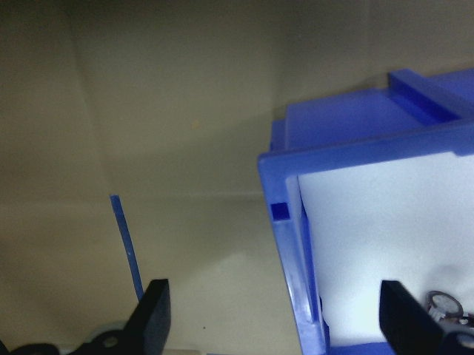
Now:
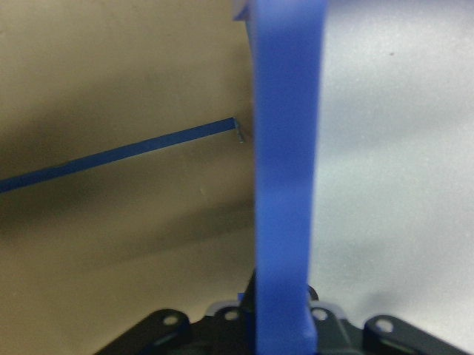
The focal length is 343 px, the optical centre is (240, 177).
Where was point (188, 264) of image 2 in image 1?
out of view
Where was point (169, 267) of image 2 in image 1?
out of view
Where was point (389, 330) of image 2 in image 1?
on the gripper
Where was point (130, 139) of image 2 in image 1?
out of view
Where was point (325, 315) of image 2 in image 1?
on the gripper
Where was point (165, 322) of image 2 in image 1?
on the gripper
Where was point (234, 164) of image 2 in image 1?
out of view
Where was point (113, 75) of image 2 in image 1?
out of view
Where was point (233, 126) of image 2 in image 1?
out of view
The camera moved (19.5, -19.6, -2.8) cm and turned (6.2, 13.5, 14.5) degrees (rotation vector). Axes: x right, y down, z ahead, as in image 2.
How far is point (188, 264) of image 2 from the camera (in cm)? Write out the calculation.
In image 1: out of view, so can't triangulate
Estimated depth ≈ 32.4 cm
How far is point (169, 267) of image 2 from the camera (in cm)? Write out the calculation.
In image 1: out of view, so can't triangulate
Estimated depth ≈ 32.1 cm
